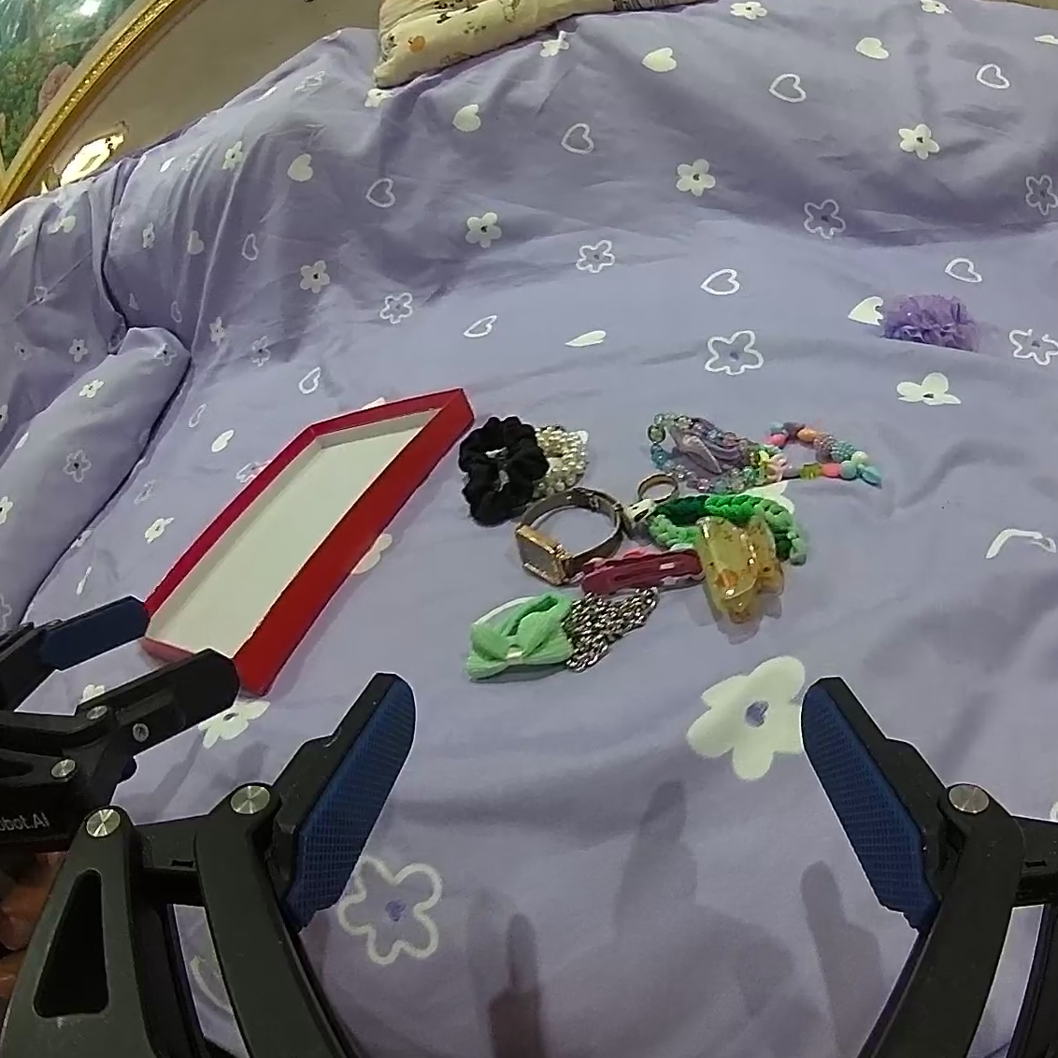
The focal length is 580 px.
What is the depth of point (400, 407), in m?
0.485
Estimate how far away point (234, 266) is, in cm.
64.1
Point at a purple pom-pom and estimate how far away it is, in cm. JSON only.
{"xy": [937, 321], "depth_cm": 33.7}
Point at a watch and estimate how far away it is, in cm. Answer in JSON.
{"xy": [543, 556], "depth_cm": 28.6}
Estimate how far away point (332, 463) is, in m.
0.497
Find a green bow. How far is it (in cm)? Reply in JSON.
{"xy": [527, 633], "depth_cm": 23.8}
